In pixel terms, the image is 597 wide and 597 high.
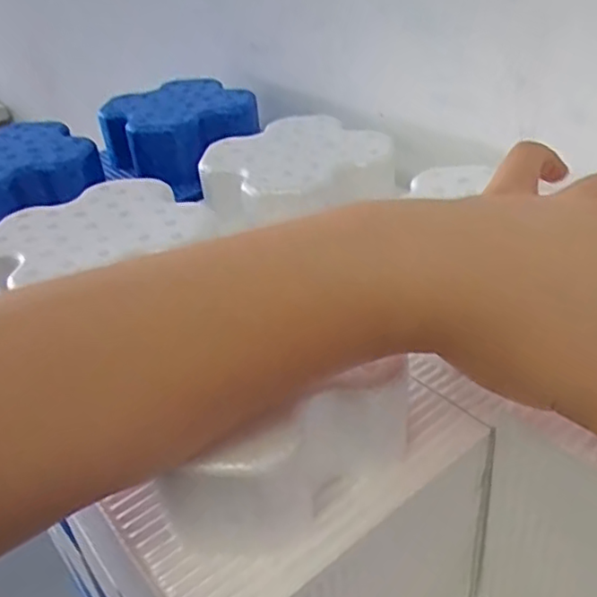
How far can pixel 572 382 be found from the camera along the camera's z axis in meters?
0.21

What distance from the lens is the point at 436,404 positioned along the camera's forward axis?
290mm

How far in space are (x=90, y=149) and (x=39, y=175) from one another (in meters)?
0.04

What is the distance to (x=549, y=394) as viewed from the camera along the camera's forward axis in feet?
0.69

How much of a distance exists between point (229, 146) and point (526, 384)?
29.6 centimetres

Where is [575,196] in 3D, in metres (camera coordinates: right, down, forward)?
(0.107, -0.039, 0.243)

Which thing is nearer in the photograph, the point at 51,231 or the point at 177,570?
the point at 177,570

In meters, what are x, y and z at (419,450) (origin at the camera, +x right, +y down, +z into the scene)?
(0.052, 0.065, 0.268)

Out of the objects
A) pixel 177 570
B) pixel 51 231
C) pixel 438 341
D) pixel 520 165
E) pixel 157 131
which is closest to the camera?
pixel 438 341

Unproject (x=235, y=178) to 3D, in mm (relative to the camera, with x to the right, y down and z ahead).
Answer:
(-40, -76, 399)

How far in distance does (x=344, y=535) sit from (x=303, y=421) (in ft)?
0.17

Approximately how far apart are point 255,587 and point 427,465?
85 millimetres

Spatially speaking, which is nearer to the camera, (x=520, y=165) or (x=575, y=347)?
(x=575, y=347)

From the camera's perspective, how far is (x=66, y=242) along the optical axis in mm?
342

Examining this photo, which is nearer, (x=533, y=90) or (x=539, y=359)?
(x=539, y=359)

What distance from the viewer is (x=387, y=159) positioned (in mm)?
405

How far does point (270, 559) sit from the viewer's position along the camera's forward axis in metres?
0.23

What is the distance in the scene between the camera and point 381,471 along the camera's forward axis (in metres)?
0.26

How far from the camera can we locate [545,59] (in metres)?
0.38

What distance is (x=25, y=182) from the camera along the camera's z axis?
0.44 m

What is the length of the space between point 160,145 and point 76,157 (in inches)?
2.81

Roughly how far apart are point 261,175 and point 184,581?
0.24 meters

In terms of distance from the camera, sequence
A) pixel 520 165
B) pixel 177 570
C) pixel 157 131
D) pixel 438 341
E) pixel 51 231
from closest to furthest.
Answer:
pixel 438 341
pixel 177 570
pixel 520 165
pixel 51 231
pixel 157 131
